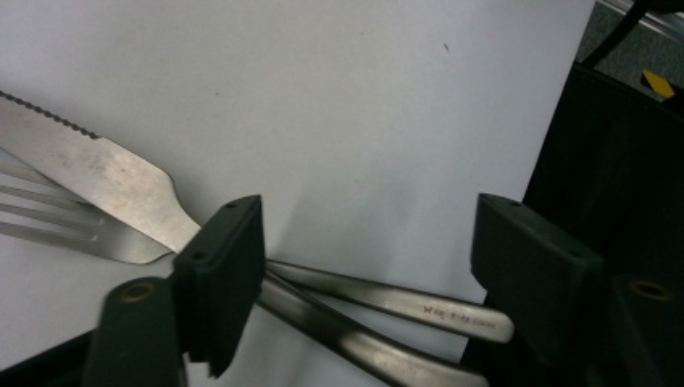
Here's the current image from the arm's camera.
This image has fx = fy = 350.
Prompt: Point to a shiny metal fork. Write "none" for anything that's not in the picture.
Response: (71, 226)

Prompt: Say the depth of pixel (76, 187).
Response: 0.11 m.

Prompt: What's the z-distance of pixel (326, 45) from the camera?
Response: Close to 0.15 m.

